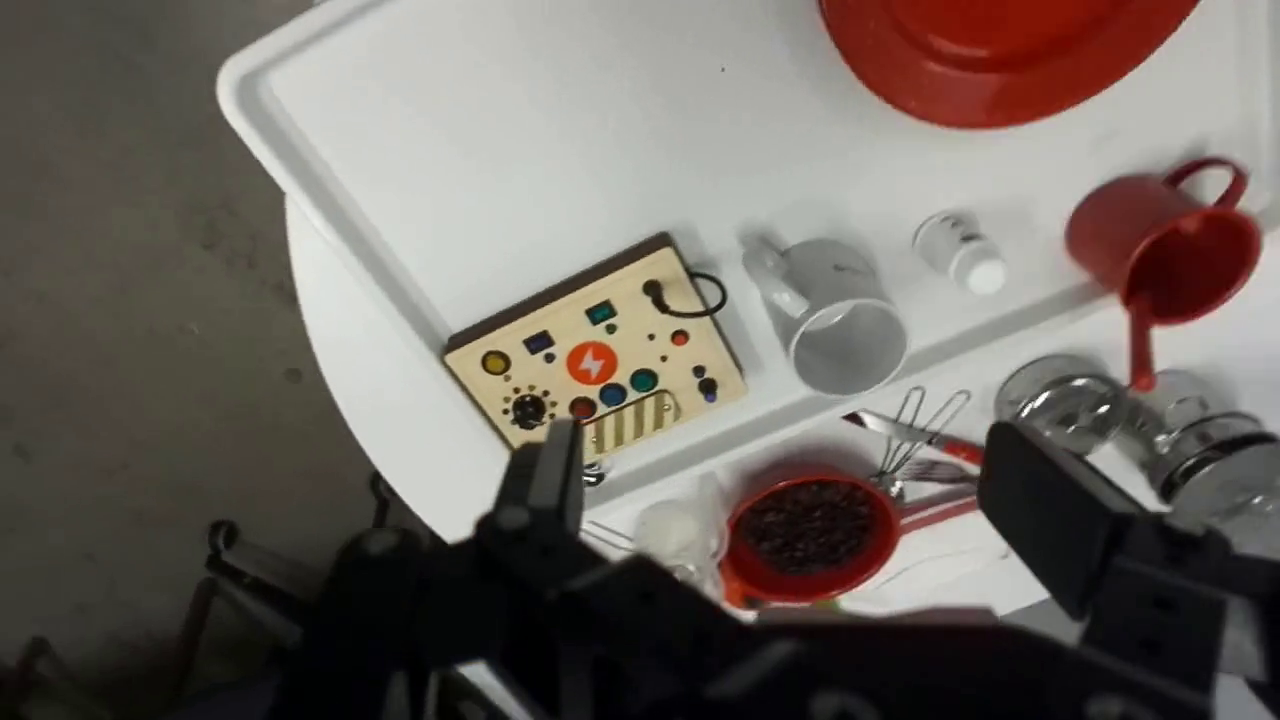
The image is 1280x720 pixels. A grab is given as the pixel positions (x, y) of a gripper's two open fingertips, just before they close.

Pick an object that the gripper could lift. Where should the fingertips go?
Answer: [[932, 283], [997, 226]]

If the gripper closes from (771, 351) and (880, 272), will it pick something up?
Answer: Yes

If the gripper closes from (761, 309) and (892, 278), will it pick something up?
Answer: Yes

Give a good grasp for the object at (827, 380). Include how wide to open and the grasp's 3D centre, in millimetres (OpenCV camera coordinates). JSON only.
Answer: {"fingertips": [[775, 352], [894, 291]], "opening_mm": 90, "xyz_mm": [134, -27, 509]}

